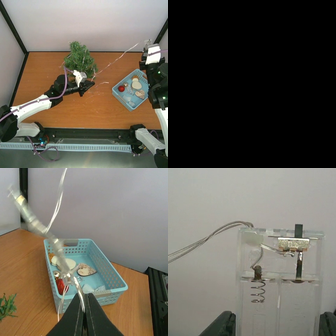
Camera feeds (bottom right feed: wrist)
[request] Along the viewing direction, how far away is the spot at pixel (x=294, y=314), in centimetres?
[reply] 8.9 cm.
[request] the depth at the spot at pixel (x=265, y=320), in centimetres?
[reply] 9.0 cm.
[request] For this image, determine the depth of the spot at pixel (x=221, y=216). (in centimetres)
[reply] 56.0 cm.
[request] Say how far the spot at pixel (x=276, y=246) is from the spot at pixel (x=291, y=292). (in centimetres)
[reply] 1.8 cm.
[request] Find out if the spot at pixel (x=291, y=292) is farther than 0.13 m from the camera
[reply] No.
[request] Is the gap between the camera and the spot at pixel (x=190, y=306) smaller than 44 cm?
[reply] No.
